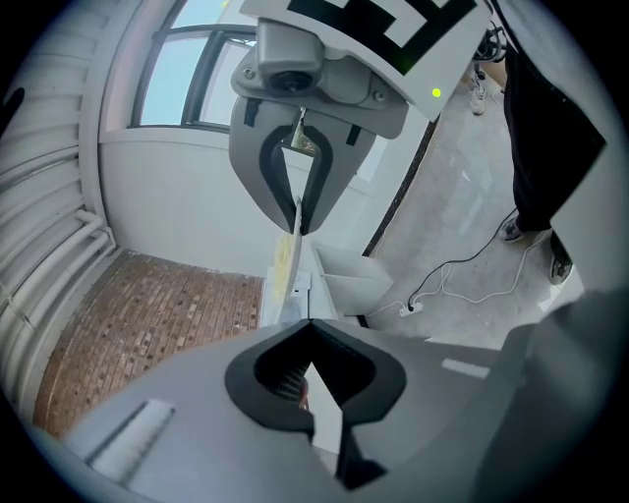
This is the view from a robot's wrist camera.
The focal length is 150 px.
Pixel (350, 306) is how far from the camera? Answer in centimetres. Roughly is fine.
115 cm
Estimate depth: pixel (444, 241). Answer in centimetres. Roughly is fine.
79 cm
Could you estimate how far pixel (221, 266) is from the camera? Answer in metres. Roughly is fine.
1.21 m
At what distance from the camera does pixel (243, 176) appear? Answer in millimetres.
89 mm
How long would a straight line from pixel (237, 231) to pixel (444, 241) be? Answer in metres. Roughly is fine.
1.48 m
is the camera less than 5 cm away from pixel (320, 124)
nope
